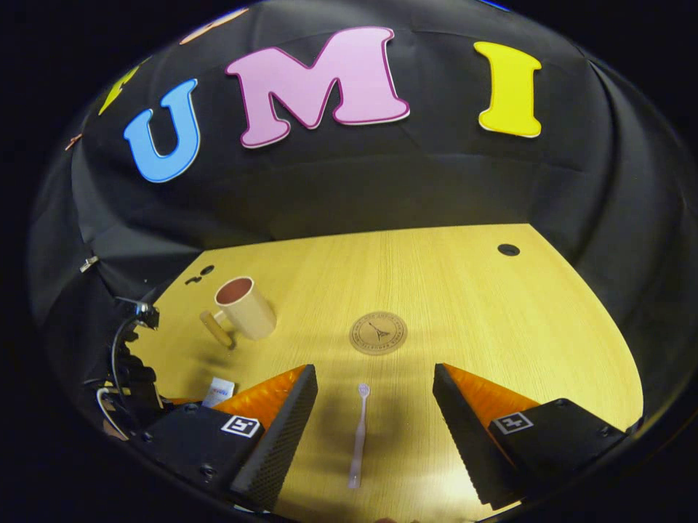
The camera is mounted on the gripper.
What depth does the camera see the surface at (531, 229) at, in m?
Roughly 0.501 m
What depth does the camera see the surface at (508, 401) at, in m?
Roughly 0.073 m
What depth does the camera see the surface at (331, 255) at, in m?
Roughly 0.556 m
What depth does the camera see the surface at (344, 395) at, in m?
Roughly 0.254 m
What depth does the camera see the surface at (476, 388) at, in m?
Roughly 0.093 m
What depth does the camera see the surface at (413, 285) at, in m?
Roughly 0.417 m
